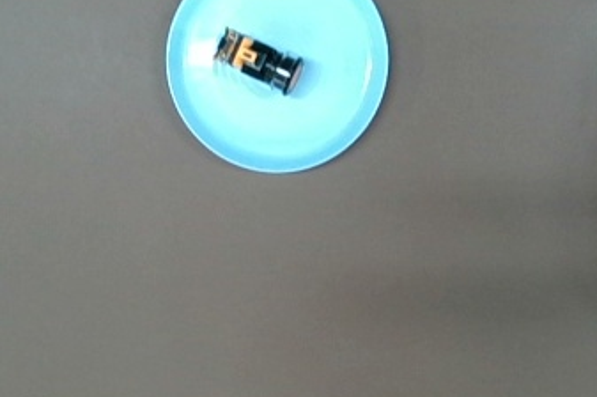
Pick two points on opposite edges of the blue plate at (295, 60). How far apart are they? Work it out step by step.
True span ≈ 18.4 cm
Endpoints: (167, 60), (387, 60)
Span in the image = 387 - 167 = 220 px
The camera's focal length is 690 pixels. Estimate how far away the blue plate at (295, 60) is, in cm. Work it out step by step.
Depth = focal length · true span / span in the image = 690 · 18.4 / 220 = 57.7 cm
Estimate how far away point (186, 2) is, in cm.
57.0
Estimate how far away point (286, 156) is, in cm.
59.1
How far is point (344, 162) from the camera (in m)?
0.60
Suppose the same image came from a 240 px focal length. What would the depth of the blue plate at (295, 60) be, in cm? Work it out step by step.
Depth = focal length · true span / span in the image = 240 · 18.4 / 220 = 20.1 cm
